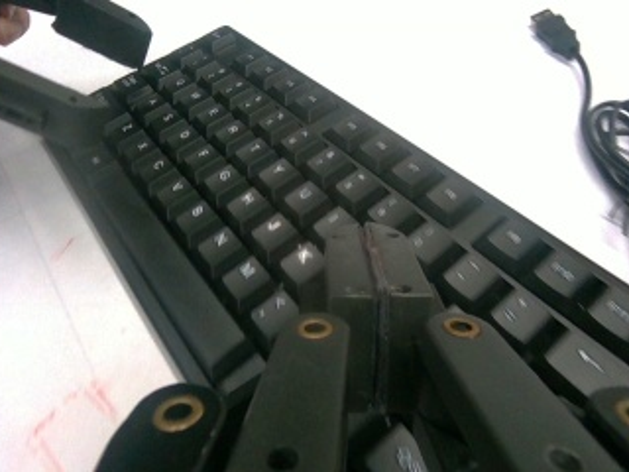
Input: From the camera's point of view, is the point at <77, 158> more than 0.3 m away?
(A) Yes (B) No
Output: B
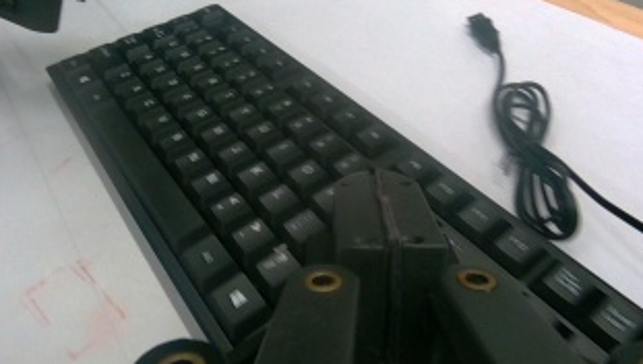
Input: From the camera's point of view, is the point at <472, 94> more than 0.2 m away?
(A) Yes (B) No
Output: A
